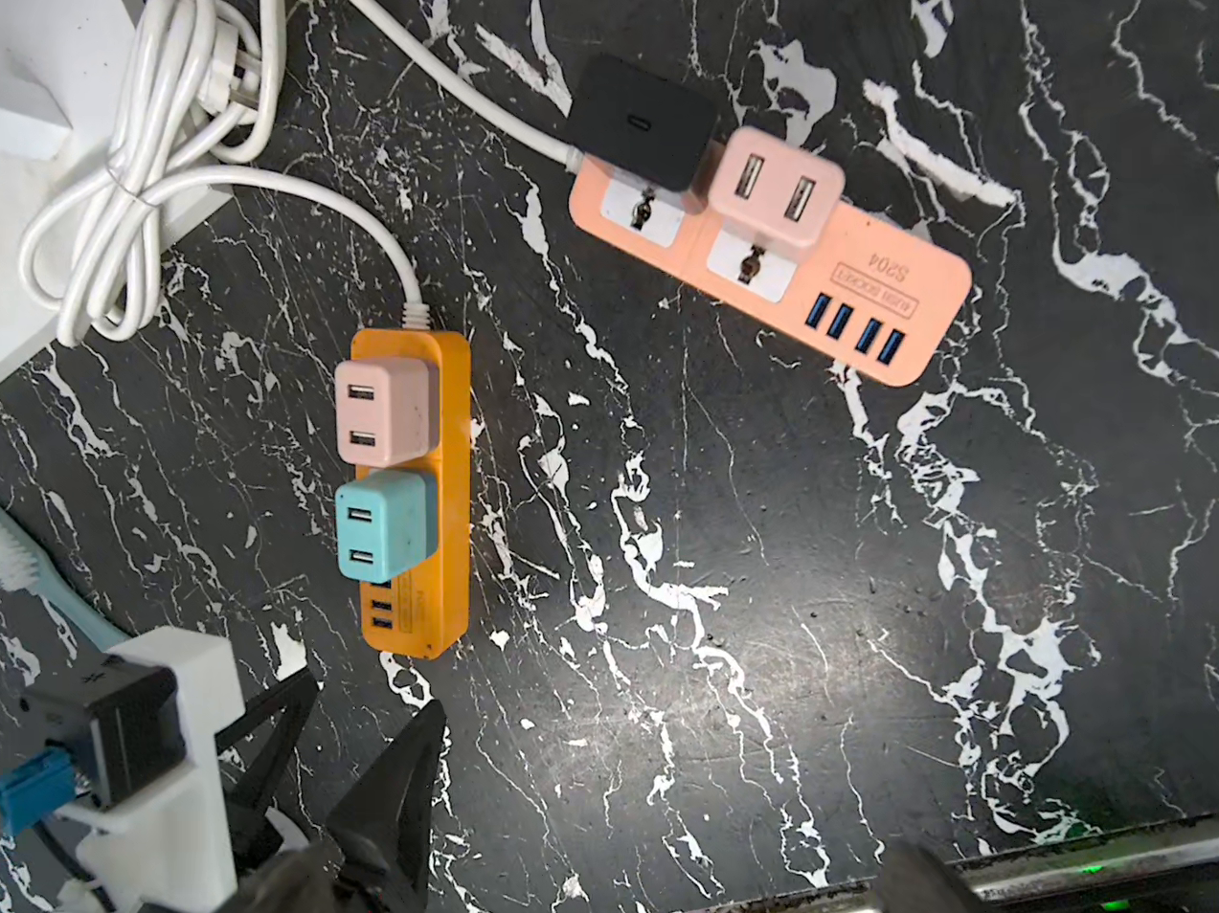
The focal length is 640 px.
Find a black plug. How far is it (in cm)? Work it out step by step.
Pixel: (641, 122)
Edge pixels: (574, 95), (707, 153)
Apparent size = sqrt((707 - 574)^2 + (153 - 95)^2) = 145 px
Real size: about 4.9 cm
Distance from the camera = focal length * real size / apparent size = 640 * 4.9 / 145 = 21.6 cm
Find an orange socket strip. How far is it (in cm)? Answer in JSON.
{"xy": [423, 600], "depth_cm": 33.4}
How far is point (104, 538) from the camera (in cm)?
42.2
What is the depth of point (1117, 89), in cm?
24.2
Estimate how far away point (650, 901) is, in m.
0.380
